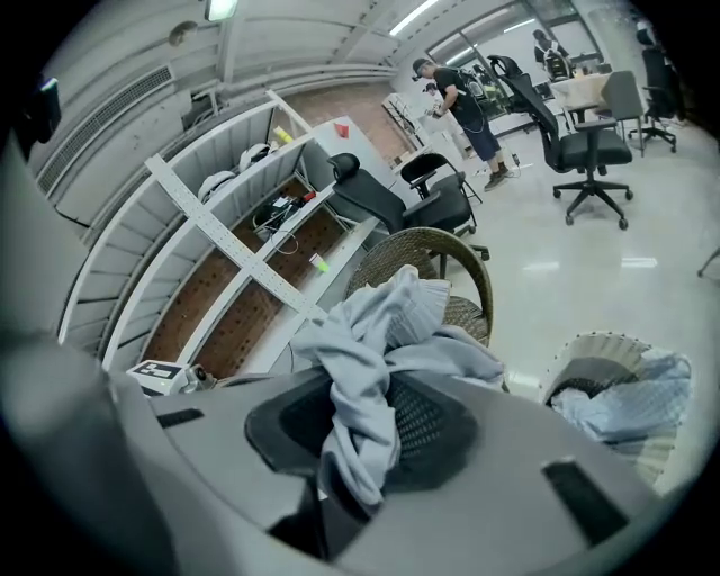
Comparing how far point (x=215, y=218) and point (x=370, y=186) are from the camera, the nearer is point (x=215, y=218).
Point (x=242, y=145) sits 99.8 cm from the camera.
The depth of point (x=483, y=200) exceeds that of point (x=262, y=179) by 46.5 cm.
